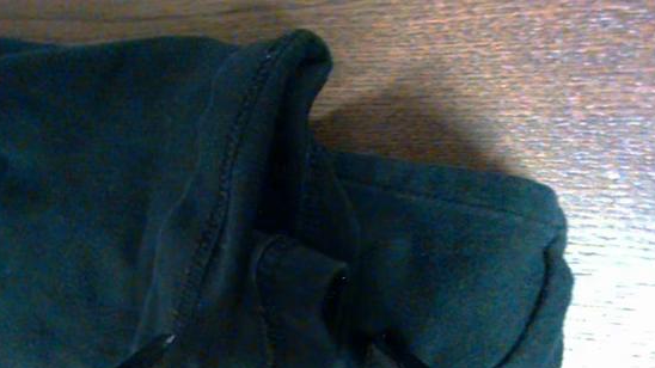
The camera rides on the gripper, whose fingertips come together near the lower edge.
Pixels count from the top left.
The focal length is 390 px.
gripper lateral delta to the garment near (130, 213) = left 3.8 cm
fingertip plane to the garment = 2.2 cm
